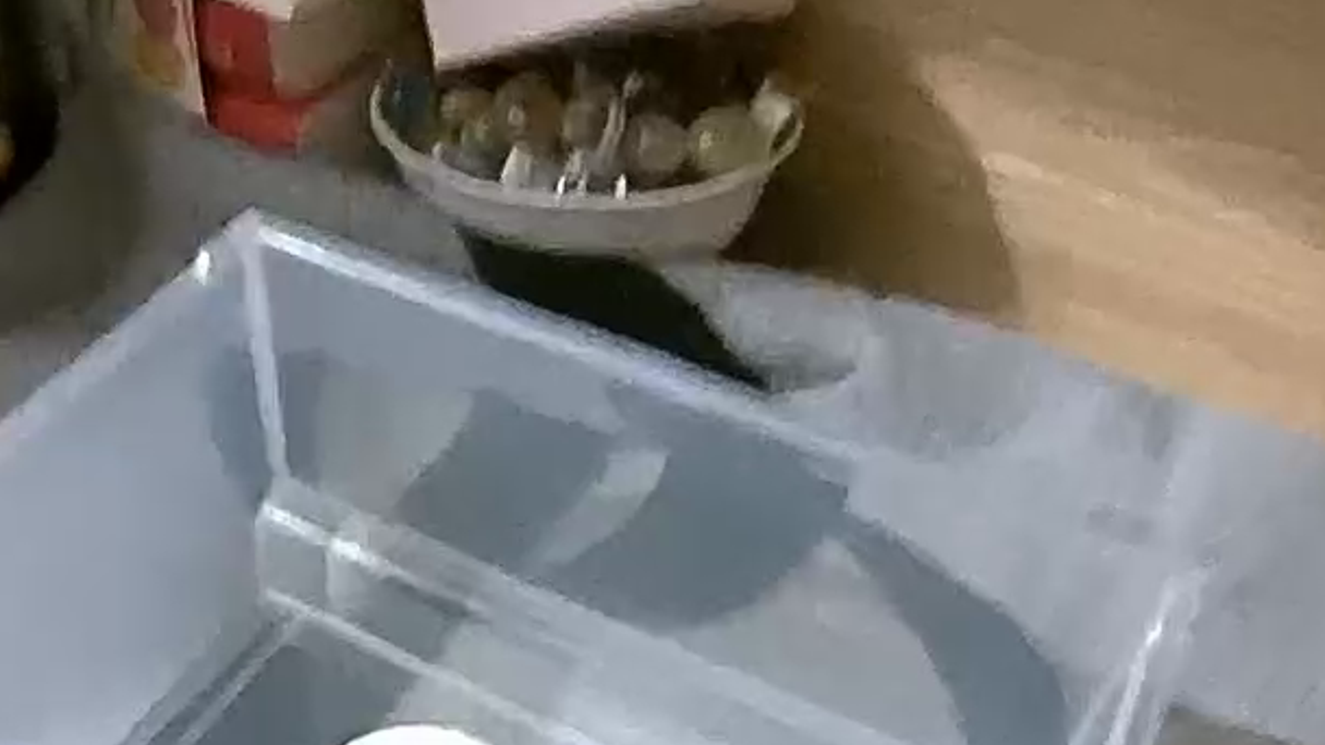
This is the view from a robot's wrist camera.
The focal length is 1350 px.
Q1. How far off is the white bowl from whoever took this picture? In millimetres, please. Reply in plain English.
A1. Estimated at 303 mm.

